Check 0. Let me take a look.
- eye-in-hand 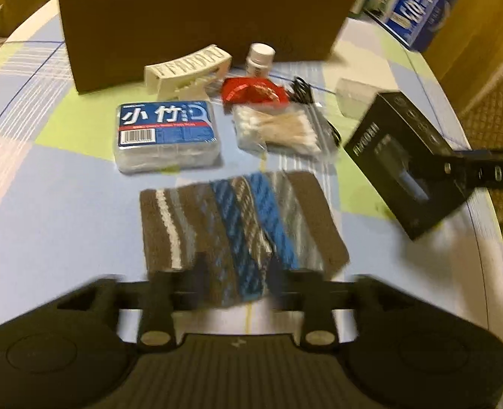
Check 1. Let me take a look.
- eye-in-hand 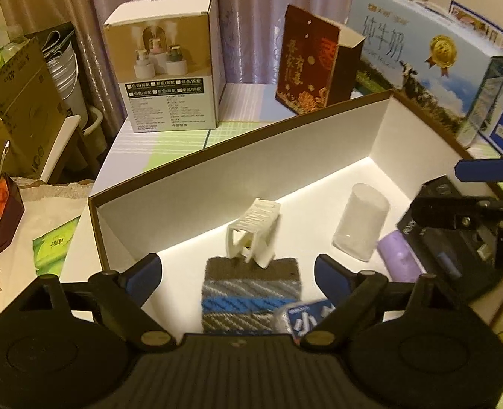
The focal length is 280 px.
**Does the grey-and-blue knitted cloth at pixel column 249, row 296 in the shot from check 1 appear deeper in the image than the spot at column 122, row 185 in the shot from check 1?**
yes

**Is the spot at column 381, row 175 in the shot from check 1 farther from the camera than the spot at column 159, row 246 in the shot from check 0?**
yes

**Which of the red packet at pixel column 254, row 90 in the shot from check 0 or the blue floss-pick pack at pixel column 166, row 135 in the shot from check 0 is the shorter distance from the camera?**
the blue floss-pick pack

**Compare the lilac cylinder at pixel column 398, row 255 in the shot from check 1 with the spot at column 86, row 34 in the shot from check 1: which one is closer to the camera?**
the lilac cylinder at pixel column 398, row 255 in the shot from check 1

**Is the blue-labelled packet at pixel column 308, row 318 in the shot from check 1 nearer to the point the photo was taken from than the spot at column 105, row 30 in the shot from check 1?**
yes

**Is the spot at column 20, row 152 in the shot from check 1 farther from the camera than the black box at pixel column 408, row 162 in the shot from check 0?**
yes

